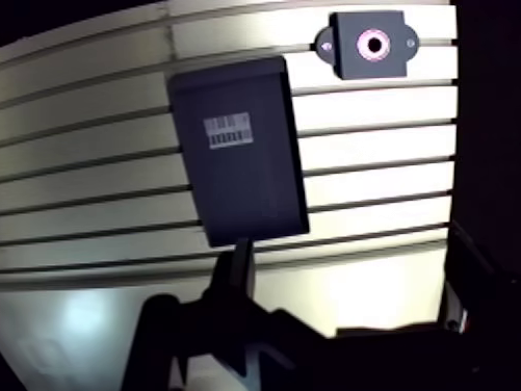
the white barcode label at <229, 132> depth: 0.45 m
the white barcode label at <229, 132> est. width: 0.05 m
